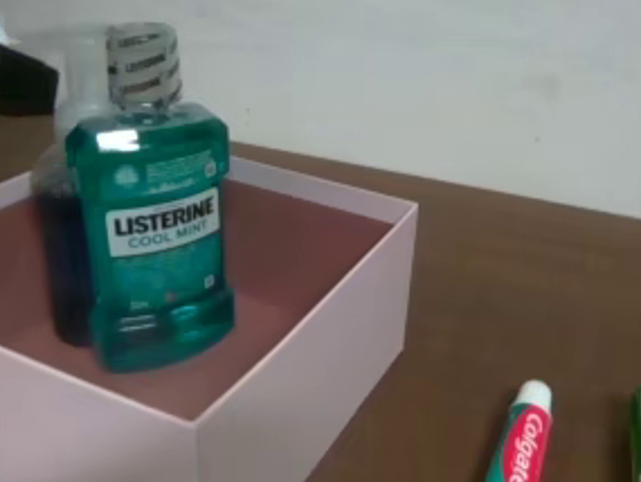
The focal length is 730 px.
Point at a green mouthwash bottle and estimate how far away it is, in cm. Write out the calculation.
Position in the image: (147, 152)
Edges: (130, 26), (177, 361)
Size in pixels = √((177 − 130)² + (361 − 26)²) = 338 px
Real size ≈ 16.8 cm
Depth = focal length × real size / size in pixels = 730 × 16.8 / 338 = 36.3 cm
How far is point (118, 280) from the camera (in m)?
0.356
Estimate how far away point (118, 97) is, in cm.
33.9
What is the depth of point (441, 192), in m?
0.624
